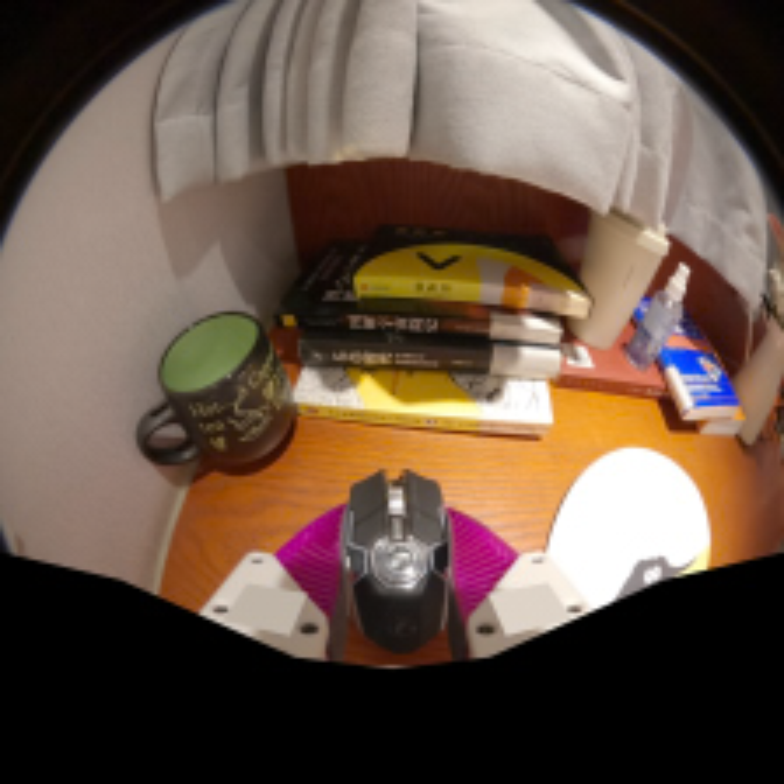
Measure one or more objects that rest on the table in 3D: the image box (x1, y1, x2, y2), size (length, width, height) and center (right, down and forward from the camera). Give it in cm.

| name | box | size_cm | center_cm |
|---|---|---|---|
| black mug | [136, 312, 294, 469] | [11.6, 8.3, 9.9] | [-12.4, 2.2, 19.7] |

